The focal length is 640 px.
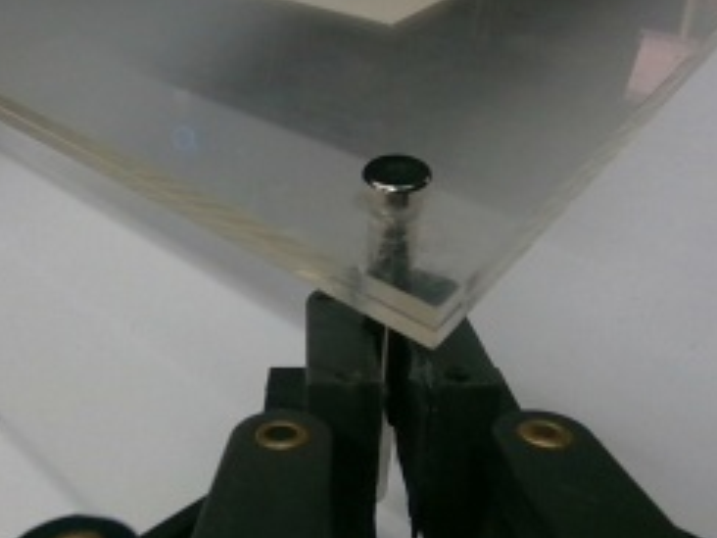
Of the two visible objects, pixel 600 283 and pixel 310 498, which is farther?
pixel 600 283

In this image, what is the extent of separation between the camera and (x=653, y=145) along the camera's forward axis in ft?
0.614

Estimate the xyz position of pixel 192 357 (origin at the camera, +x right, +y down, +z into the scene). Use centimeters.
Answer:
(-4.2, 2.2, 15.8)

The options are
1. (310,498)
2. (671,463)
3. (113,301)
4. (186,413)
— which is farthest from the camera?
(113,301)

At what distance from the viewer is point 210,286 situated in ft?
0.566

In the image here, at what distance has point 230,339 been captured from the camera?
0.160 meters

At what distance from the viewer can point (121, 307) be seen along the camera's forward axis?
17.2 centimetres

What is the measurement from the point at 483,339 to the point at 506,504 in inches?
3.46

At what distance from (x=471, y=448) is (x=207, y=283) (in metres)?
0.116

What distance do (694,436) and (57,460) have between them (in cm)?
13.8

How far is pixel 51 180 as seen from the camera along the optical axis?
21.5cm

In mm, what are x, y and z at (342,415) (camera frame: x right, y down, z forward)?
(-2, 17, 73)

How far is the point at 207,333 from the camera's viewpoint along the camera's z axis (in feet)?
0.531

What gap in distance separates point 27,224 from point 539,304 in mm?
158

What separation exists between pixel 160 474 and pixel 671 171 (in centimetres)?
15.3

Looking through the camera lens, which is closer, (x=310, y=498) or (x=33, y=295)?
(x=310, y=498)

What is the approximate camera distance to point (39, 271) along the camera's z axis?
0.185 meters

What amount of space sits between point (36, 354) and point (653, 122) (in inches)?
7.34

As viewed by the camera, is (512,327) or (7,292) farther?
(7,292)

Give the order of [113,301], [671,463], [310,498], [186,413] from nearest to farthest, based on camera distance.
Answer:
1. [310,498]
2. [671,463]
3. [186,413]
4. [113,301]

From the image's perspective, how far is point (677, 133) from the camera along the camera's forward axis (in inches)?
7.43

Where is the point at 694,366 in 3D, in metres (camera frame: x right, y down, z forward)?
(0.072, 0.021, 0.140)

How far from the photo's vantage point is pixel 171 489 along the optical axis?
13.5 cm
